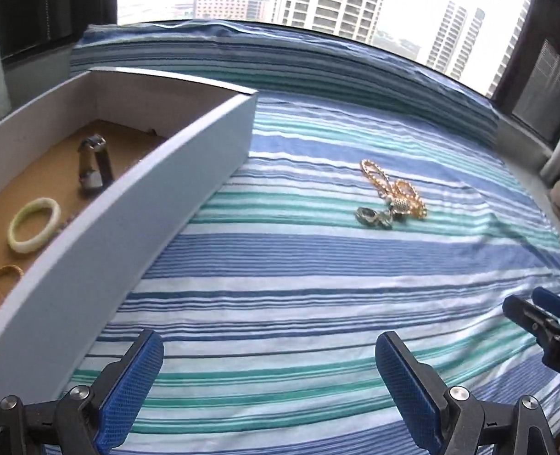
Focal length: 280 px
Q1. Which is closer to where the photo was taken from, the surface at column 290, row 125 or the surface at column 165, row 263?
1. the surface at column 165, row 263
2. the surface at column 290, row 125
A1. 1.

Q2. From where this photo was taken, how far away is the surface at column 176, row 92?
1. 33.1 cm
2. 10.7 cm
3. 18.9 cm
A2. 1.

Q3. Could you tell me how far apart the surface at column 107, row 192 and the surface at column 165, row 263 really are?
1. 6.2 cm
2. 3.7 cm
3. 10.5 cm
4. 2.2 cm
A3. 3.

